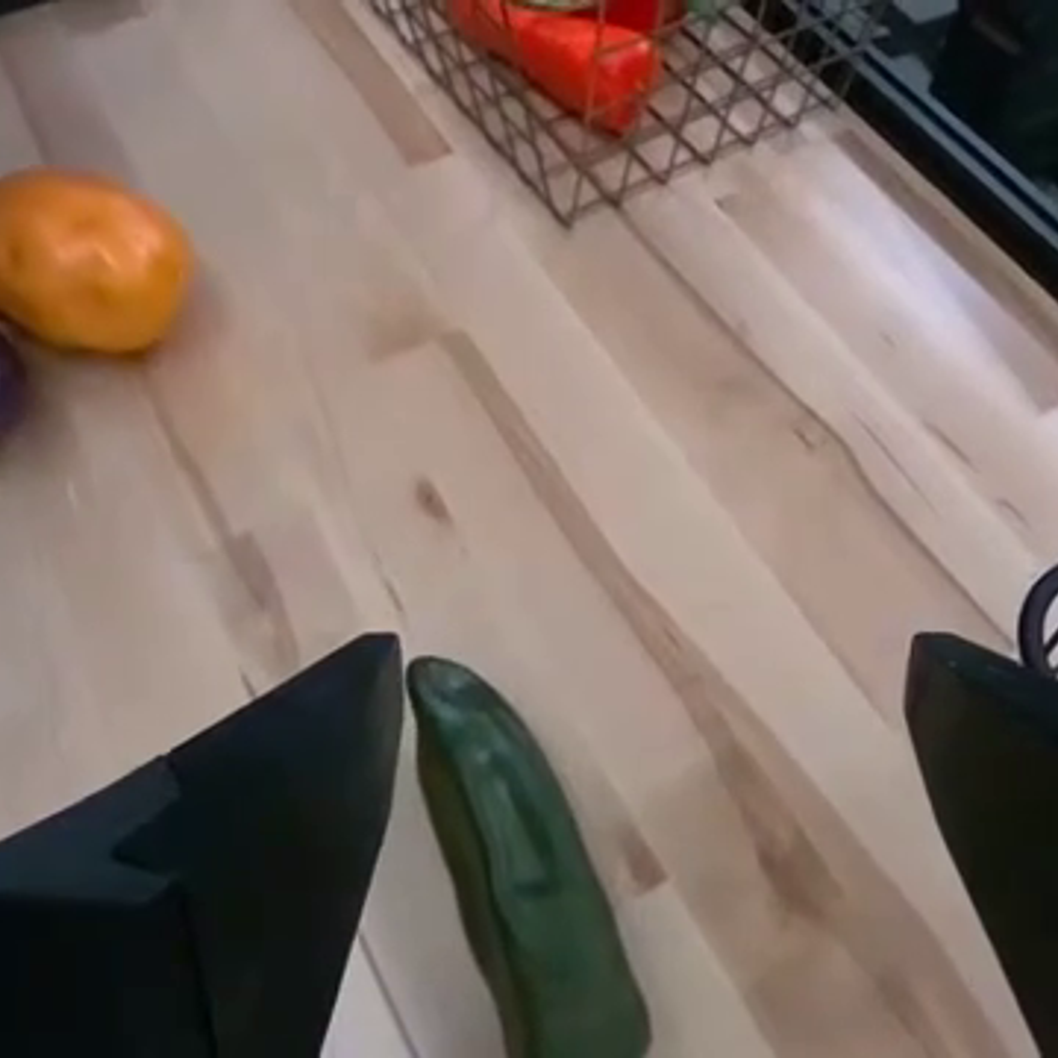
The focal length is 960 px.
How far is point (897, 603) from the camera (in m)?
0.335
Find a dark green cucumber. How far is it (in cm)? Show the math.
Pixel: (521, 865)
Endpoints: (454, 883), (579, 840)
Apparent size = sqrt((579 - 454)^2 + (883 - 840)^2) = 132 px
Real size ≈ 3.8 cm
Distance from the camera = focal length * real size / apparent size = 960 * 3.8 / 132 = 27.6 cm
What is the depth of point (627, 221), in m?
0.423
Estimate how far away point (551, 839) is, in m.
0.259
